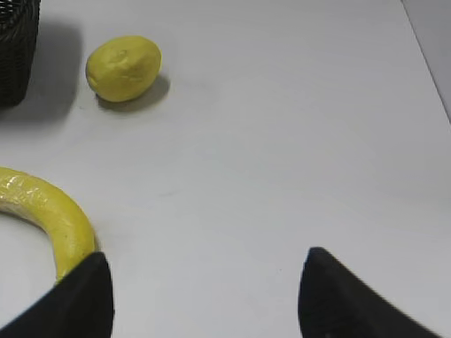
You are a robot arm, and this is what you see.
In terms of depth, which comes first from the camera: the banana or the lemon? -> the banana
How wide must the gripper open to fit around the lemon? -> 82mm
